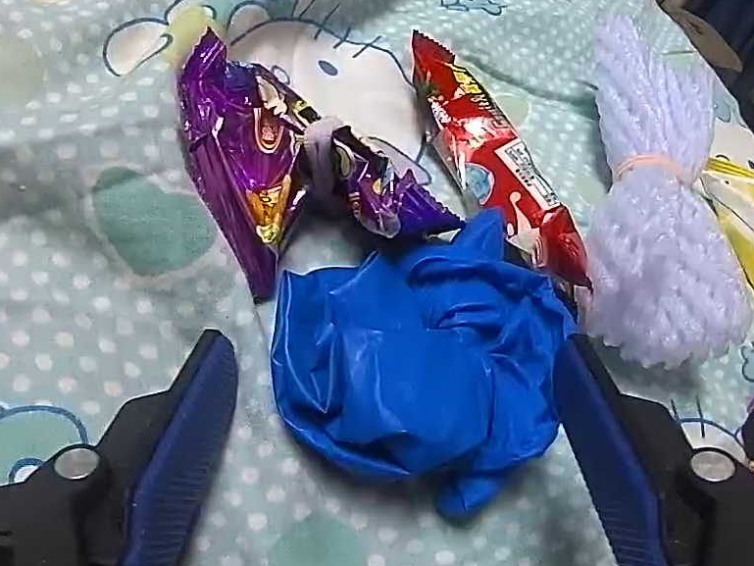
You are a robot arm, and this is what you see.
Let's figure out how wide the red wrapper is. Use mm. Answer: 24 millimetres
If I'm looking through this camera, how far away is the red wrapper in mm? Answer: 182 millimetres
